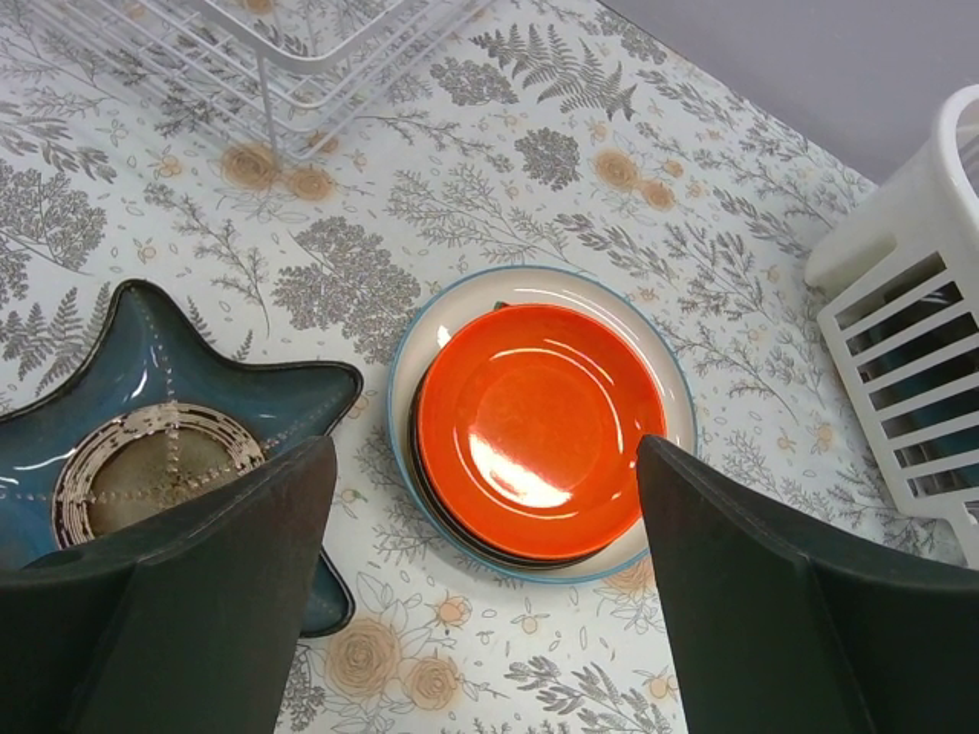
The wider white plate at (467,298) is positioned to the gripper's left.
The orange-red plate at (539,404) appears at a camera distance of 36.9 centimeters.
